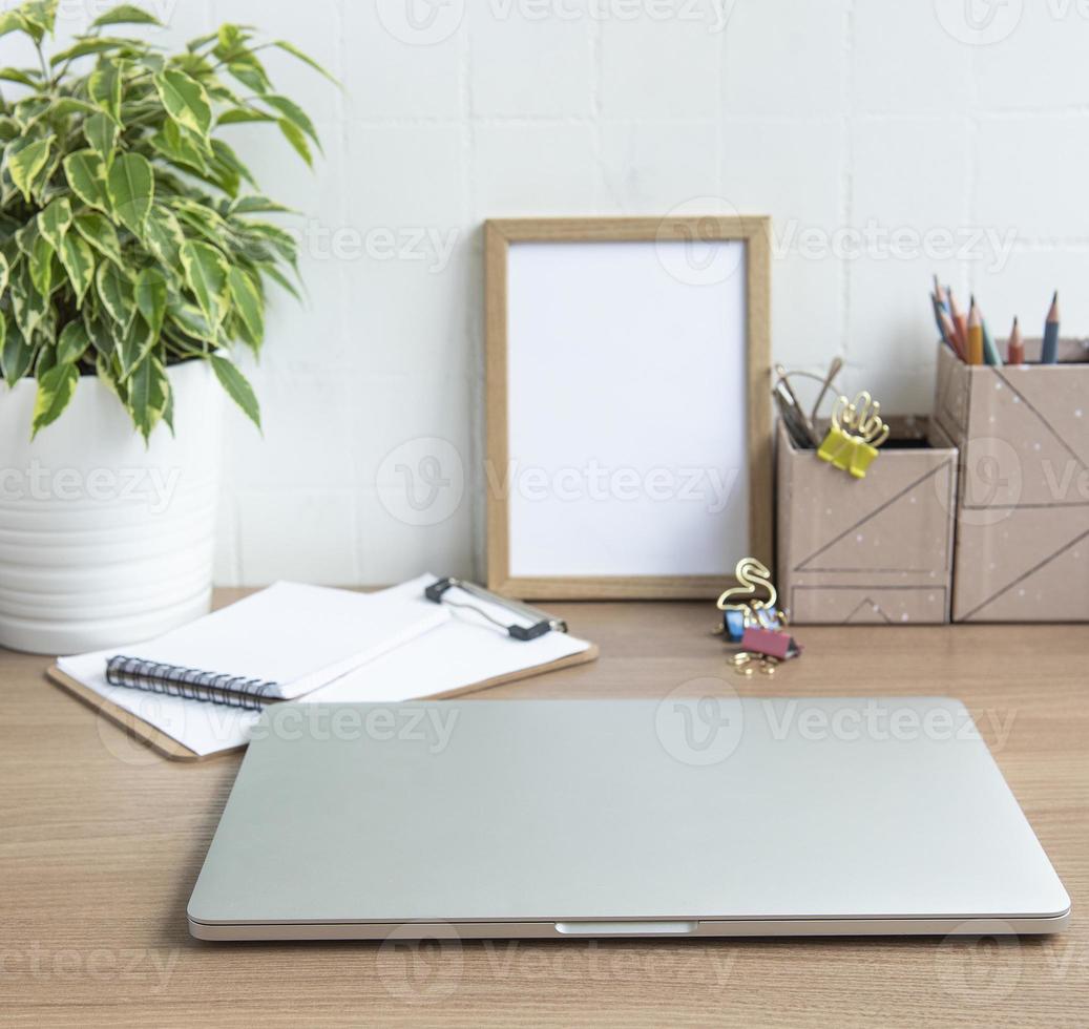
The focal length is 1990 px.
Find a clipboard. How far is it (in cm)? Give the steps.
Pixel: (185, 754)
Endpoints: (55, 684), (594, 645)
Size in pixels = sqrt((594 - 55)**2 + (684 - 645)**2) = 540 px
Real size ~ 24.2 cm
Depth = focal length * real size / size in pixels = 1990 * 24.2 / 540 = 89.2 cm
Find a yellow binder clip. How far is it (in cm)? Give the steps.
Pixel: (854, 435)
Endpoints: (844, 470), (865, 391)
Size in pixels = sqrt((865 - 844)**2 + (470 - 391)**2) = 82 px
Real size ~ 4.0 cm
Depth = focal length * real size / size in pixels = 1990 * 4.0 / 82 = 97.1 cm
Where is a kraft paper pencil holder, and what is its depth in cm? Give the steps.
Pixel: (870, 532)
Endpoints: (801, 624), (941, 431)
Size in pixels = sqrt((941 - 801)**2 + (624 - 431)**2) = 238 px
Real size ~ 11.6 cm
Depth = focal length * real size / size in pixels = 1990 * 11.6 / 238 = 97.0 cm
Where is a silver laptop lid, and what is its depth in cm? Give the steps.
Pixel: (620, 815)
Endpoints: (222, 821), (1025, 821)
Size in pixels = 1025 - 222 = 803 px
Real size ~ 31.2 cm
Depth = focal length * real size / size in pixels = 1990 * 31.2 / 803 = 77.3 cm
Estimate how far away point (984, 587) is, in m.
0.975
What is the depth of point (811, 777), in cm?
79.7
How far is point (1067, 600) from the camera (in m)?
0.977
